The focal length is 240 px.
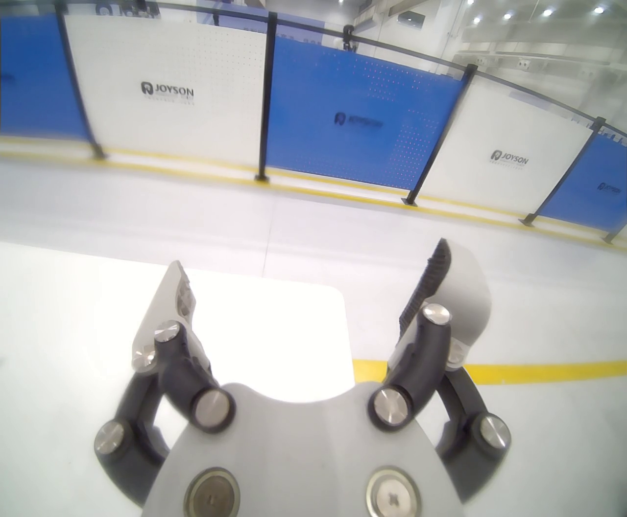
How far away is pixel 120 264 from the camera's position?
1.496 ft

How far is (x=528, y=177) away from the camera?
7.121 feet

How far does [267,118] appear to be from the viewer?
185.2cm

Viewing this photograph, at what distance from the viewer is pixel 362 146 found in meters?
1.999

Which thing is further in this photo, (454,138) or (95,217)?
(454,138)

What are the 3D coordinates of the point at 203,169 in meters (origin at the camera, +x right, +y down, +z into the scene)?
(-0.897, -0.709, 2.040)

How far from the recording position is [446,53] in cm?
171.3

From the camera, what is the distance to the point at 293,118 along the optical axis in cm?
186.0

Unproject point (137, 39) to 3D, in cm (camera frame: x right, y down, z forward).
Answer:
(-116.3, -146.7, 150.4)

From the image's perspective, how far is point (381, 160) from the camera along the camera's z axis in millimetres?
2082

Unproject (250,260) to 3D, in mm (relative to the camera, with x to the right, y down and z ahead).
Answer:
(-329, 59, 1378)

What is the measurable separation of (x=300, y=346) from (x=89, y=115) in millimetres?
2614

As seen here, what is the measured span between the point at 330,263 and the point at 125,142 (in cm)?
206.4

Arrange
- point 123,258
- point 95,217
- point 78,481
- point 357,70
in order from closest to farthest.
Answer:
point 78,481, point 123,258, point 95,217, point 357,70

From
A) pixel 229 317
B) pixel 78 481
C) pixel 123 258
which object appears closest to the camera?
pixel 78 481

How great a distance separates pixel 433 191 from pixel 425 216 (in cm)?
40.7

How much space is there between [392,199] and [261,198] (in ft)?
4.039

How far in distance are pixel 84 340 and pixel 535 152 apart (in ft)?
10.285

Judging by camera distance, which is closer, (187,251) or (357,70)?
(187,251)

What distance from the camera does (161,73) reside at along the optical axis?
1.651 meters

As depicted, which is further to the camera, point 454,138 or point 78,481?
point 454,138

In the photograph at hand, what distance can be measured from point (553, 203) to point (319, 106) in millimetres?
2706

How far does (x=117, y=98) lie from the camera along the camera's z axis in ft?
5.729
